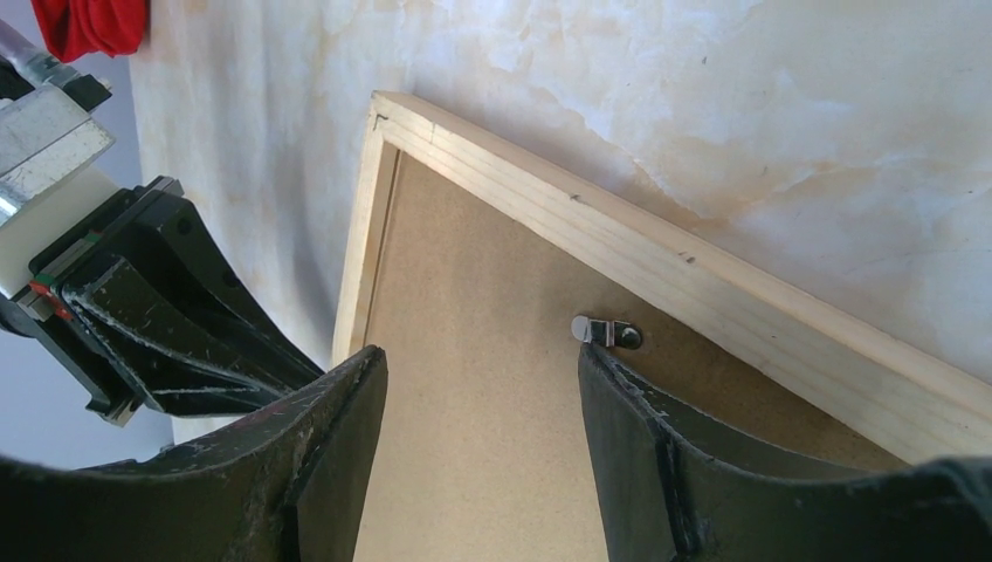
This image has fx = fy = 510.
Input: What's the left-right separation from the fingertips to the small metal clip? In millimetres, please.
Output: Right by 35 mm.
